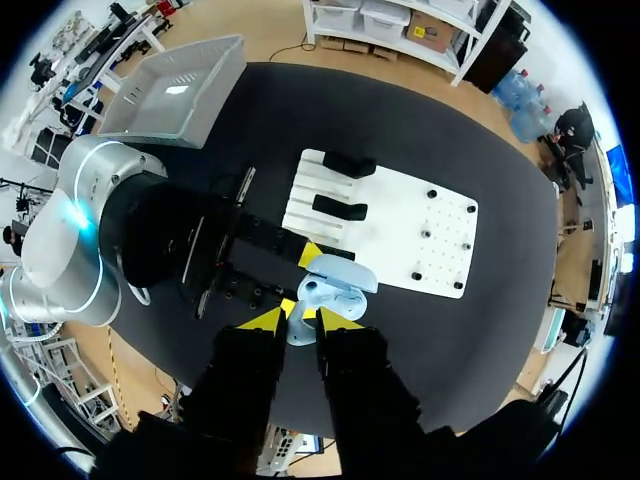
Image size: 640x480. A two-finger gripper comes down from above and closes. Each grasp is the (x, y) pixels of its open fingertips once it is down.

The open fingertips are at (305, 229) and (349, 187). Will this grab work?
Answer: Yes

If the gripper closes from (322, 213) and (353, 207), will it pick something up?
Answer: No

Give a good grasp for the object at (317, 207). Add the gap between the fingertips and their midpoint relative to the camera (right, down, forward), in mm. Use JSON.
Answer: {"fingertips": [[334, 226], [342, 195]], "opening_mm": 42, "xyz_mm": [39, -29, 272]}

